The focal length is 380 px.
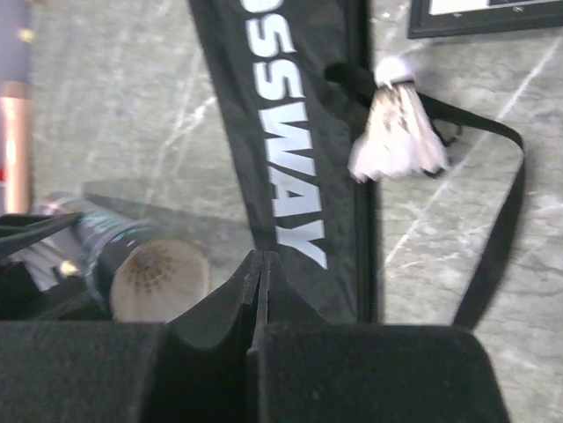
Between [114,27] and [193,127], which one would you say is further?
[114,27]

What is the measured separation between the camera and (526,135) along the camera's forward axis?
264mm

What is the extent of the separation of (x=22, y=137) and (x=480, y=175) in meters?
0.69

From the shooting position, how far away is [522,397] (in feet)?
0.93

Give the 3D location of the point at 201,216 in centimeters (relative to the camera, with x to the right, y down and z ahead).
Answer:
(-9.2, 0.6, 44.0)

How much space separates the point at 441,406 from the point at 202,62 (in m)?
0.43

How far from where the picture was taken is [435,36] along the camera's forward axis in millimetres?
269

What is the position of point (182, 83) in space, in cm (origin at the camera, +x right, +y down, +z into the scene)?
(-11.3, -14.6, 43.3)

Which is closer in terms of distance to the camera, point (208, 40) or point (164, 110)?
point (208, 40)

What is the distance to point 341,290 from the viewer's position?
339mm

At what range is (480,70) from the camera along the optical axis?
0.27 metres

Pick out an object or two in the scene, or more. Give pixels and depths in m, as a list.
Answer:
- black CROSSWAY bag [294, 132]: 0.358 m

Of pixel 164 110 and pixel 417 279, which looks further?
pixel 164 110

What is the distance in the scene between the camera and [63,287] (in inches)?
14.63

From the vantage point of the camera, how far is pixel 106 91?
51.1cm

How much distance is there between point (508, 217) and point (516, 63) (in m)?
0.11

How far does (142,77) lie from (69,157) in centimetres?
20.7

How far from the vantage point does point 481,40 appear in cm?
27.1
